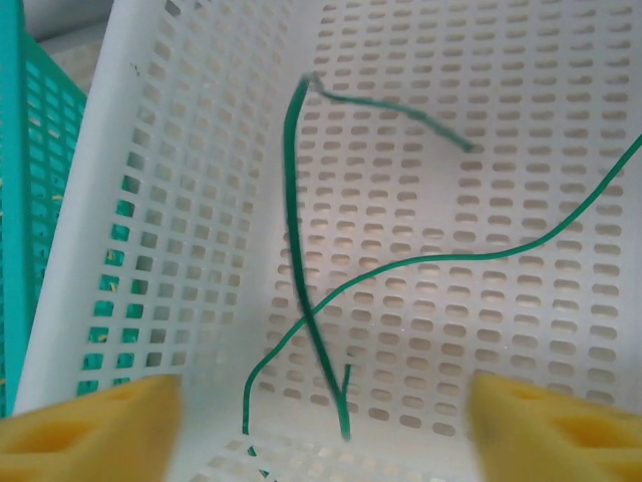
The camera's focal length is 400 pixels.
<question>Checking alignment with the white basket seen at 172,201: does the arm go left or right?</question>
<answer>left</answer>
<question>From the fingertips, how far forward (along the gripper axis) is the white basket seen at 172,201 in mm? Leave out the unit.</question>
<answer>104</answer>
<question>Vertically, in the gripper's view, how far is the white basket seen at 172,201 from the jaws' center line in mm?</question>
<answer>12 up</answer>
